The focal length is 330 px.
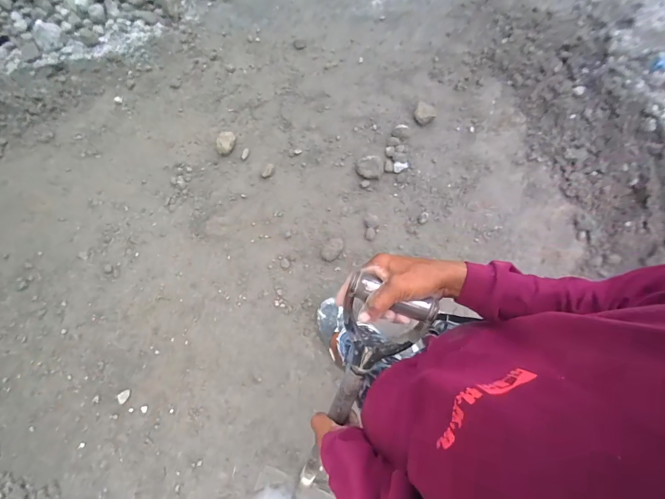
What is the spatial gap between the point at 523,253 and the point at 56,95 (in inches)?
98.26

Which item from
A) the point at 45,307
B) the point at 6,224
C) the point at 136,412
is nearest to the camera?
the point at 136,412

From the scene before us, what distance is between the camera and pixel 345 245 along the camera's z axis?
4.878 feet

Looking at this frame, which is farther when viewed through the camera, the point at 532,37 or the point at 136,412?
the point at 532,37

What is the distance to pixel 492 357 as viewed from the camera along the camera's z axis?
12.94 inches

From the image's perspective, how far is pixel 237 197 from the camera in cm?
156.5

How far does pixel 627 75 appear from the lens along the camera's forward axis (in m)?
1.55

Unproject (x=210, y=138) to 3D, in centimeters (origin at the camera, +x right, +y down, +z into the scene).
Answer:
(-63.6, -58.2, 172.6)

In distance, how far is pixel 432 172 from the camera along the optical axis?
1.60m

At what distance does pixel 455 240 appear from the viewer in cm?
150.1

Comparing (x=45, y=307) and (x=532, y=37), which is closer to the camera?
(x=45, y=307)

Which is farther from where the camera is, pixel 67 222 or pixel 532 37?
pixel 532 37

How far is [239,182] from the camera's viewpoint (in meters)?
1.59

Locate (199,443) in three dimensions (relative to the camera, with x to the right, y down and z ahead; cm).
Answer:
(-51.1, 74.4, 127.2)

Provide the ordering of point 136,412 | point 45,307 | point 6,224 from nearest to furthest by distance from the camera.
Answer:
point 136,412, point 45,307, point 6,224

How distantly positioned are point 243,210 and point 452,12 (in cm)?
168.6

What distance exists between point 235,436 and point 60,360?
0.81 meters

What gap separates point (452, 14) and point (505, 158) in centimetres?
96.3

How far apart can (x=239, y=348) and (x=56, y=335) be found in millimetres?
803

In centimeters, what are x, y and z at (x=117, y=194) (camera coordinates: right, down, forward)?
(-106.2, -27.5, 163.4)

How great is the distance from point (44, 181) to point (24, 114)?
409 millimetres

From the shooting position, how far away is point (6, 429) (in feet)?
4.26

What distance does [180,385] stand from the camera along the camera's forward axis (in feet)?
4.36
